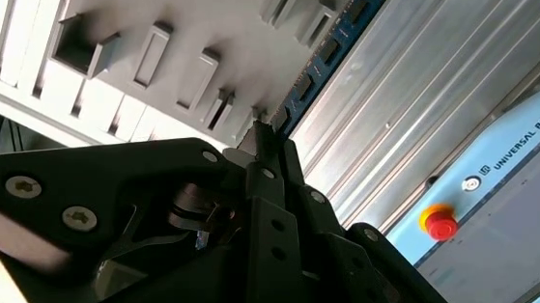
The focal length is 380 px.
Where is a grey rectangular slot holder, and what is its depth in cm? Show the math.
Pixel: (154, 45)
Edge pixels: (137, 84), (164, 24)
Size in the image = sqrt((164 - 137)^2 + (84 - 24)^2) = 66 px
True size ≈ 5.8 cm
Distance = focal length * true size / size in the image = 380 * 5.8 / 66 = 33.4 cm
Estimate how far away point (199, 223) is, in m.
0.114
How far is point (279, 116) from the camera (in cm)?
16.4
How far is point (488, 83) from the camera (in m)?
0.356
